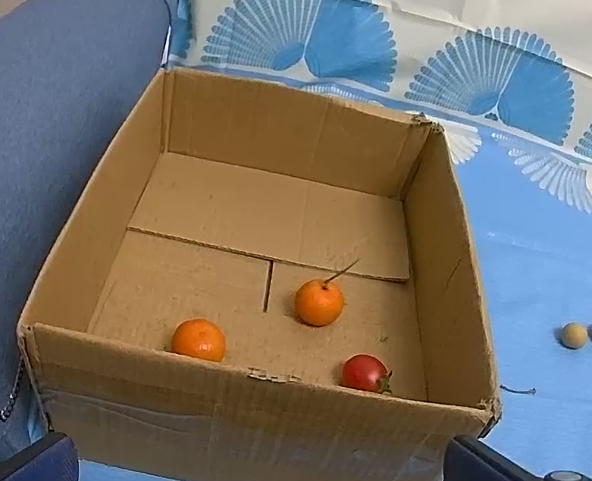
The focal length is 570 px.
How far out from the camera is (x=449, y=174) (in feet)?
1.582

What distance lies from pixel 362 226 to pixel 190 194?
0.172 metres

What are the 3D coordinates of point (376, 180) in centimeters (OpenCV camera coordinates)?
(8.4, -6.3, 59.0)

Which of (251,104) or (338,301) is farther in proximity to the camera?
(251,104)

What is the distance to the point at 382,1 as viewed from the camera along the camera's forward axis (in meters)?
0.726

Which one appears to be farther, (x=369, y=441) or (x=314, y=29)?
(x=314, y=29)

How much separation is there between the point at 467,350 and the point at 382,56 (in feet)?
1.714

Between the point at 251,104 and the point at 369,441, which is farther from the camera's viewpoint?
the point at 251,104

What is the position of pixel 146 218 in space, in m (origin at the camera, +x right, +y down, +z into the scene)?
(-0.136, -0.021, 0.505)

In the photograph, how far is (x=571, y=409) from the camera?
463 millimetres

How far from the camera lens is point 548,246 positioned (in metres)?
0.639

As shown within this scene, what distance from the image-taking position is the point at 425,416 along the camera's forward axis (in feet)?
0.968

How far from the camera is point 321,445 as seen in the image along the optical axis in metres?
0.318

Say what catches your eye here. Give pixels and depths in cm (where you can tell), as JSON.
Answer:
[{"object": "beige ball", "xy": [574, 334], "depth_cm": 51.8}, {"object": "open cardboard box", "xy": [249, 425], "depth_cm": 31.1}, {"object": "red tomato", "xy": [364, 374]}]

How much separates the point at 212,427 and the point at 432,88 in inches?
24.54

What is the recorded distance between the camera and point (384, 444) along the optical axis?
312mm

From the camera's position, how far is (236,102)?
1.800ft

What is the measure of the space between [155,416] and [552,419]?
349 mm
